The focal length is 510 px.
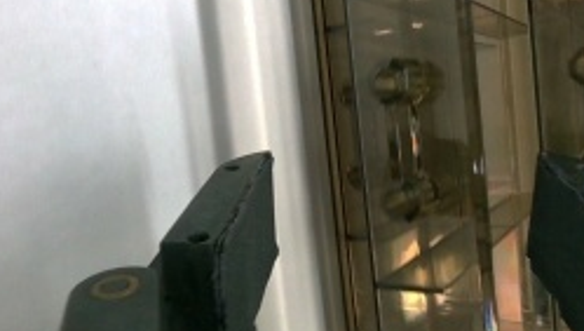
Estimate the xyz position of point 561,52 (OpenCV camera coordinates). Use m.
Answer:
(0.070, -0.029, 0.123)

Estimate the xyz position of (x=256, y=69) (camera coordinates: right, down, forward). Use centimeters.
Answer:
(-1.0, -2.8, 15.3)

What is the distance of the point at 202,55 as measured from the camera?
0.137 m

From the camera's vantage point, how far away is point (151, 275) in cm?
7.1

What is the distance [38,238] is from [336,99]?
99mm

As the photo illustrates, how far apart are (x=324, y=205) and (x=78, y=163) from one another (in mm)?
86

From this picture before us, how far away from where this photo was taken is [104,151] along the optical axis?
4.55 inches

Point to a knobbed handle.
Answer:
[404, 142]

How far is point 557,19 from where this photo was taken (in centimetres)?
12.4

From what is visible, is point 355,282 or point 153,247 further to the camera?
point 355,282

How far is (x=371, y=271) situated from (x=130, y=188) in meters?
0.087

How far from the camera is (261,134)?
15.3 cm

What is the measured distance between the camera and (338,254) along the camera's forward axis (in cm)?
17.9

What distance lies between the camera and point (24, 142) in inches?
4.06

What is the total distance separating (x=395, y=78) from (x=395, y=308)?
0.076m

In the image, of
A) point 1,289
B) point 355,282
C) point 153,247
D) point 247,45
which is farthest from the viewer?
point 355,282

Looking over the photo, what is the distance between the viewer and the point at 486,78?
133 millimetres

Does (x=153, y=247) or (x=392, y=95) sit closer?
(x=153, y=247)
